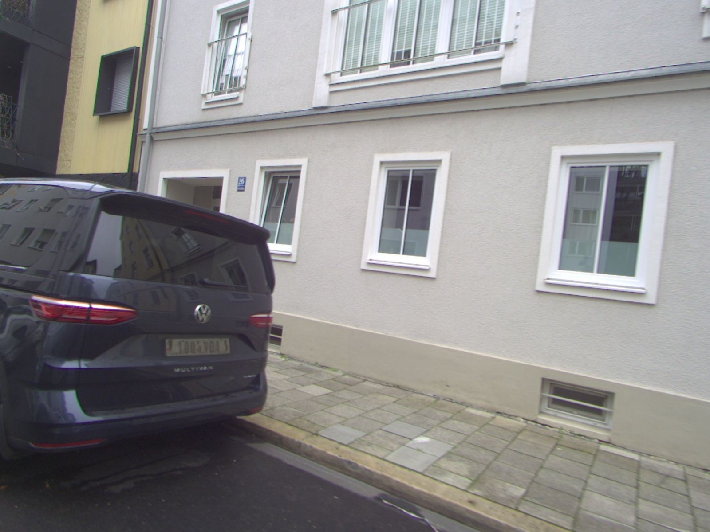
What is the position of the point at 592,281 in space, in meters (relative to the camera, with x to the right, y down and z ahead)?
(2.58, 0.17, 4.65)

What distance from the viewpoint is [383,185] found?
6204mm

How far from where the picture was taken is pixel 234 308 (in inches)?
130

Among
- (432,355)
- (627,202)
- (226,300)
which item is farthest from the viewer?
(627,202)

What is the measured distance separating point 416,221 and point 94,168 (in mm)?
7692

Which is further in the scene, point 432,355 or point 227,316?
point 432,355

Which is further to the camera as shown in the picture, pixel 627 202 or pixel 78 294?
pixel 627 202

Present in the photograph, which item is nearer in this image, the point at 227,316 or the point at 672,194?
the point at 227,316

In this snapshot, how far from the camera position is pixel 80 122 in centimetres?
1122

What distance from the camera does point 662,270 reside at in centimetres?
425

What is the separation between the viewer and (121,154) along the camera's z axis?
1009cm

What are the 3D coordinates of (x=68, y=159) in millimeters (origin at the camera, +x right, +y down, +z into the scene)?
(-7213, -2563, 11456)

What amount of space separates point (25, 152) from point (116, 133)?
280cm

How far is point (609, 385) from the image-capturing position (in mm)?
4408

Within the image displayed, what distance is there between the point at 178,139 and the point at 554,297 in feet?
24.9

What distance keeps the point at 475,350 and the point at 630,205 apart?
18.1 ft

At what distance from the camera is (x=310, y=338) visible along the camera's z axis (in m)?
6.65

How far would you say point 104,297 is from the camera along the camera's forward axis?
2.61m

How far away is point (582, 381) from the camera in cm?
454

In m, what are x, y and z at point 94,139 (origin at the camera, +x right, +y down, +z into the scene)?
(-6.18, -2.89, 10.79)

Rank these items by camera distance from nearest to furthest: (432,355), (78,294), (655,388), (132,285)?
(78,294), (132,285), (655,388), (432,355)

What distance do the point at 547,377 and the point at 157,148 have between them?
8504 millimetres

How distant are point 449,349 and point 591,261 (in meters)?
1.91
